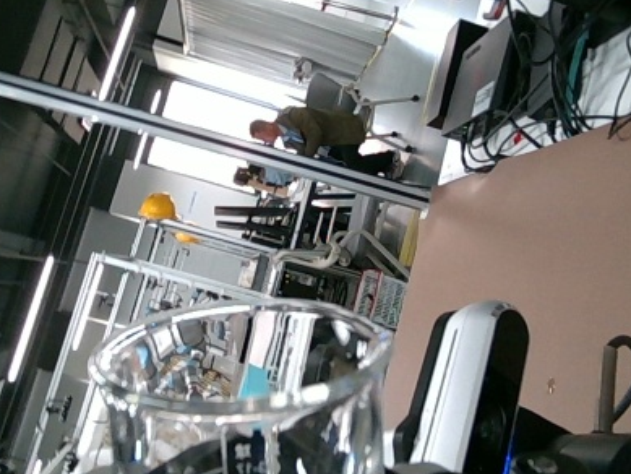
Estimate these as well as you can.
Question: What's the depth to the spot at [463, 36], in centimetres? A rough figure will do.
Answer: Approx. 128 cm.

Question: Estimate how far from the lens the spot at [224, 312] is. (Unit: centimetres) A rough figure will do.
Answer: Approx. 13 cm.

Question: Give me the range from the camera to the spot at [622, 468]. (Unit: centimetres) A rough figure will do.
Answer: Approx. 23 cm.

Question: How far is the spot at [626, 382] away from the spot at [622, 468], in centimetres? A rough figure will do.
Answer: Approx. 42 cm.

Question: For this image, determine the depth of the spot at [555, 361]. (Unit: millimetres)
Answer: Approx. 732 mm.

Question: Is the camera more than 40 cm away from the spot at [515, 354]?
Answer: No.

